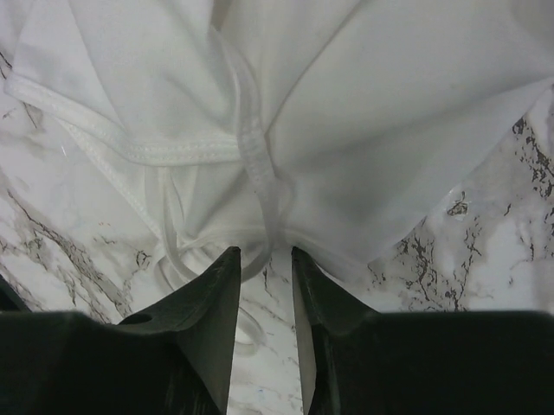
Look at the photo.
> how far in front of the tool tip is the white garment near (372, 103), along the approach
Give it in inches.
0.3 inches
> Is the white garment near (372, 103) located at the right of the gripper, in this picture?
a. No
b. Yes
b
